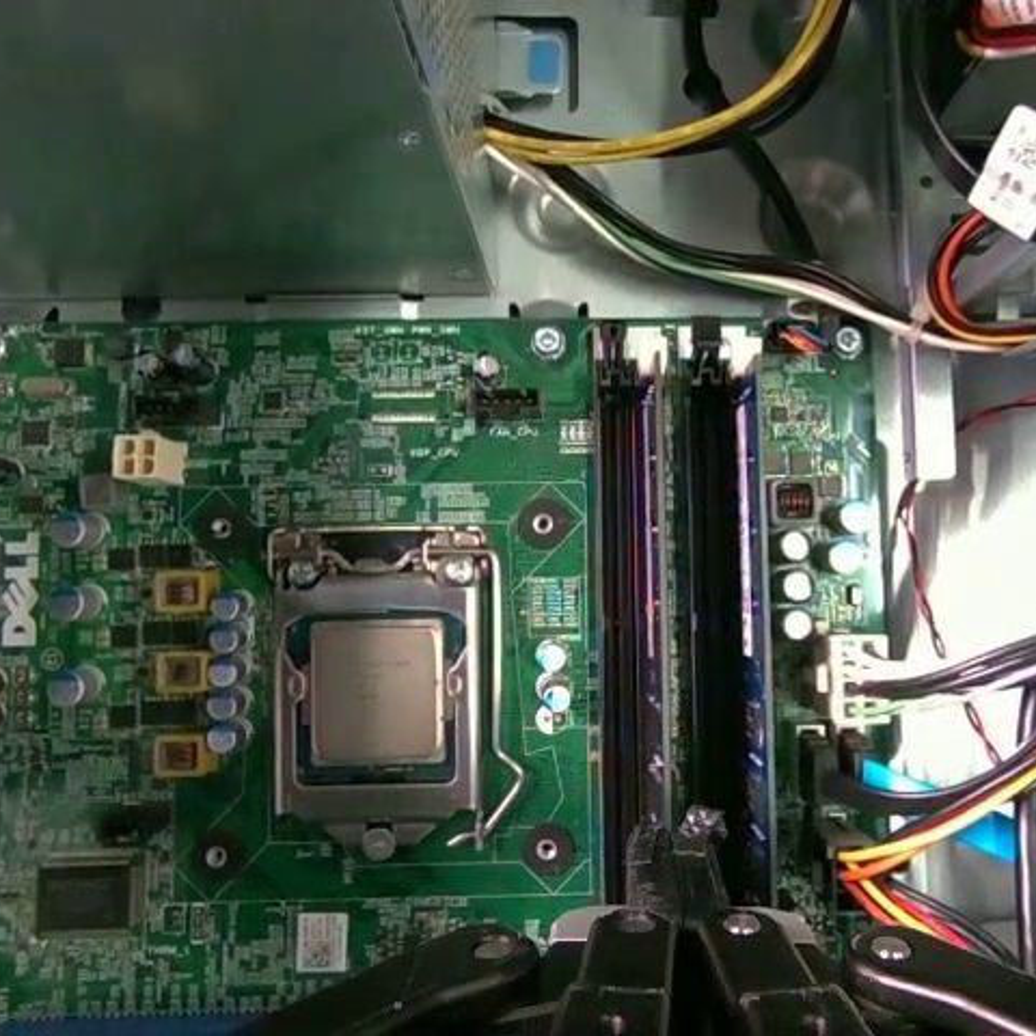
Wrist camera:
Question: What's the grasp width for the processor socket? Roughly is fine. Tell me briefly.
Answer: 3 cm wide.

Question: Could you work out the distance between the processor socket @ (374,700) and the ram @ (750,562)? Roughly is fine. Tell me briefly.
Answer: It comes to 9 cm.

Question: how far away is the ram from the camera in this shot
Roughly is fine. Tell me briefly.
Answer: 18 cm or so.

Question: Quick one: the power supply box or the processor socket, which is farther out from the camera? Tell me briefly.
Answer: That's the processor socket.

